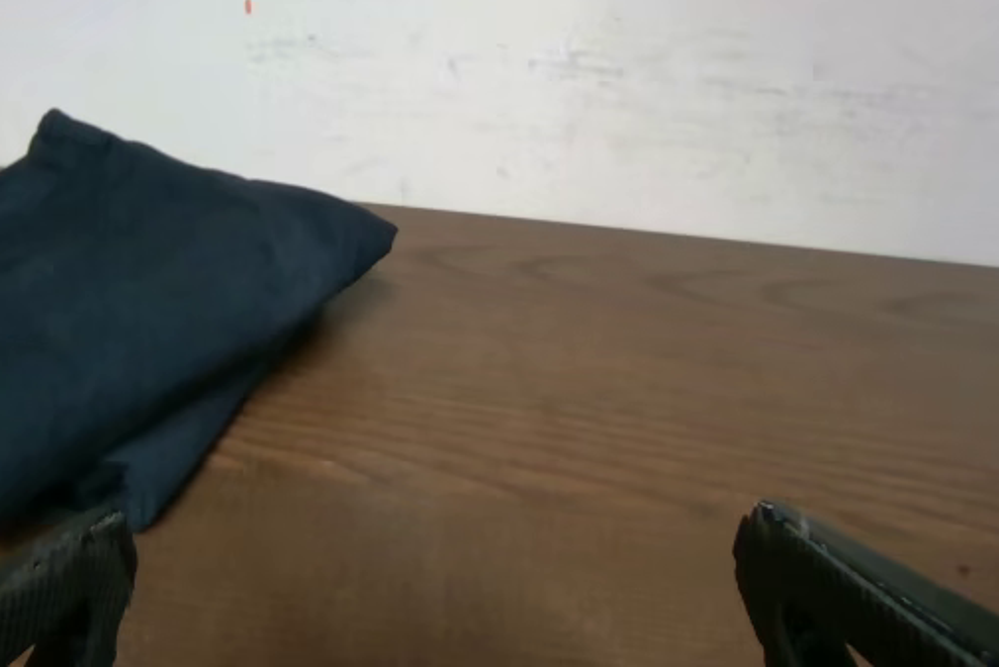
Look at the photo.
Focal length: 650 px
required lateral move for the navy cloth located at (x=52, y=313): Left
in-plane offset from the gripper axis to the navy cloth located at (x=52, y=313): Left by 16.5 cm, then down by 4.9 cm
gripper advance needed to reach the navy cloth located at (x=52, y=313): 17.5 cm
